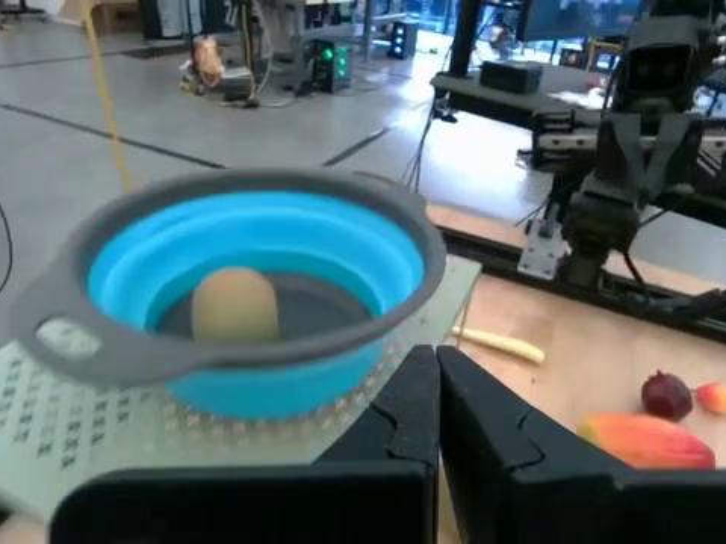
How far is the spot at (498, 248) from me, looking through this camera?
Maybe 745 millimetres.
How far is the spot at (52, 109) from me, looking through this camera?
Maybe 3740 millimetres.
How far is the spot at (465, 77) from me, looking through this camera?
Maybe 1202 millimetres.
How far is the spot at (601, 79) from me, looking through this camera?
Maybe 1256 millimetres.
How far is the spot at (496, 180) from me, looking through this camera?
Maybe 3340 millimetres.
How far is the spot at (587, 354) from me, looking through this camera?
Maybe 571 millimetres.
